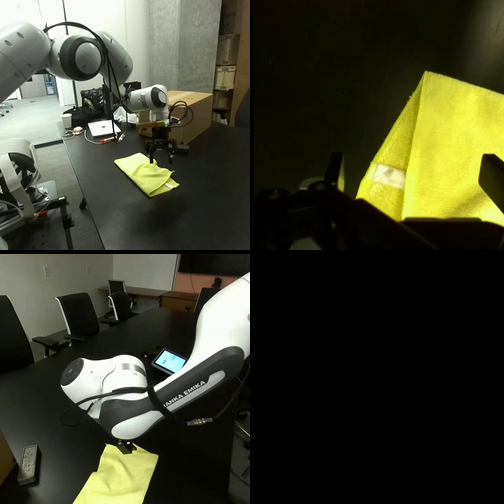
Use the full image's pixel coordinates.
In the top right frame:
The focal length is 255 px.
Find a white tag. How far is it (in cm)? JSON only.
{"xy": [388, 175], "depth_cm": 26.9}
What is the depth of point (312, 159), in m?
0.294
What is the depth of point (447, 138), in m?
0.253
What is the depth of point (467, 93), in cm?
25.5
